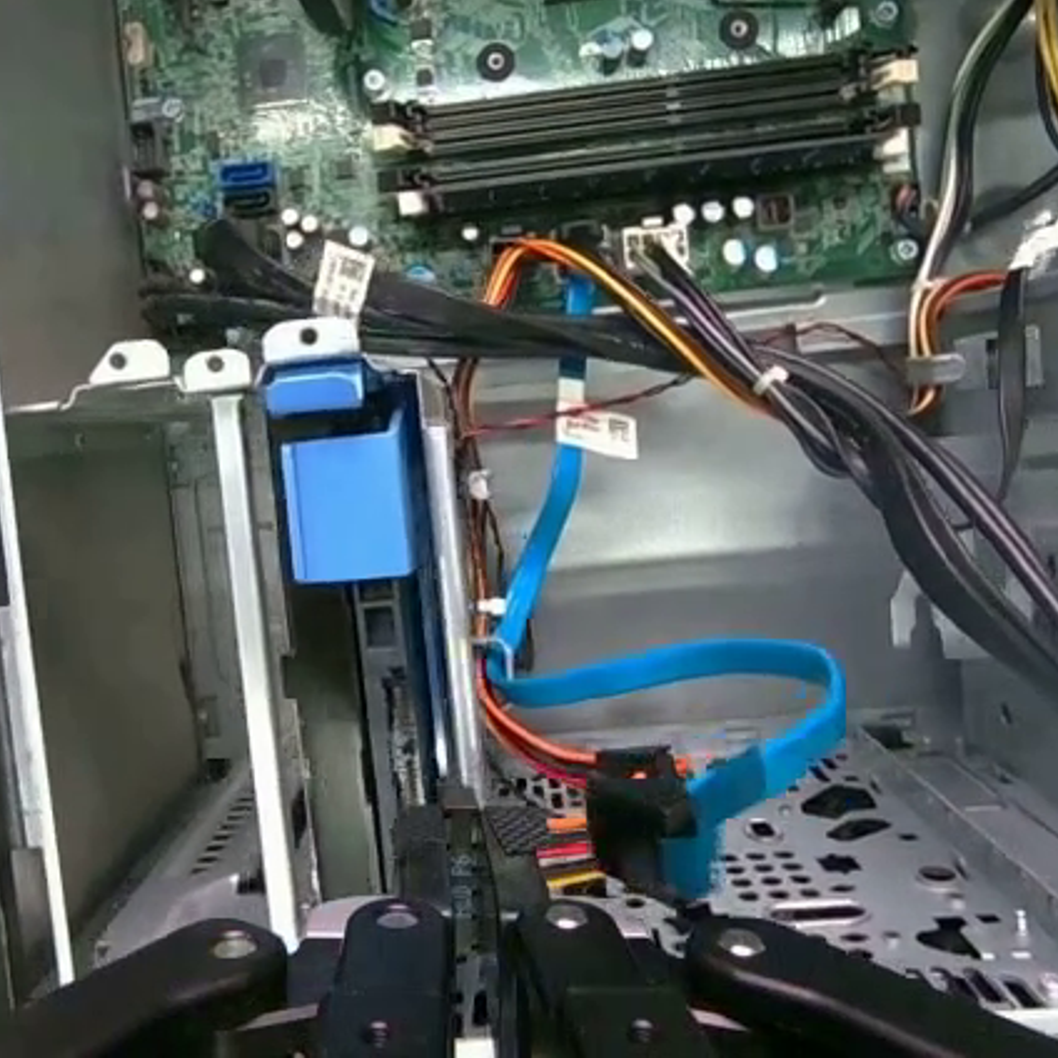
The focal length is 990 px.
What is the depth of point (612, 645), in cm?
33.6
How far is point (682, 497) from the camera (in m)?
0.33
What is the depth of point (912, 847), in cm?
24.9
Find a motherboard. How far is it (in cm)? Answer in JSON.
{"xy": [420, 61], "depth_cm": 31.5}
